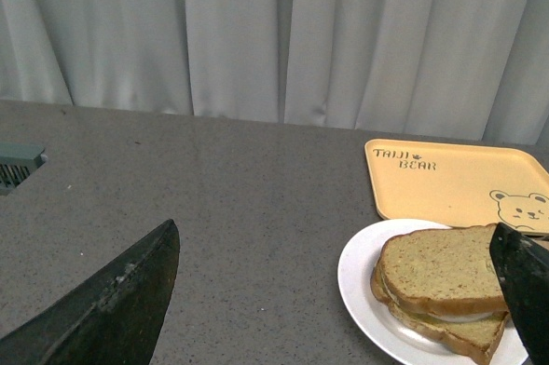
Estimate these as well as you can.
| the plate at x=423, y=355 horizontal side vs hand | Right. |
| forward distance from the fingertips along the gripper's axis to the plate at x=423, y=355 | 0.126 metres. |
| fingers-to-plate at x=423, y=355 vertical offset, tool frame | Down 0.251 metres. |
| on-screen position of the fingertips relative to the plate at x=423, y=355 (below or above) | Above. |
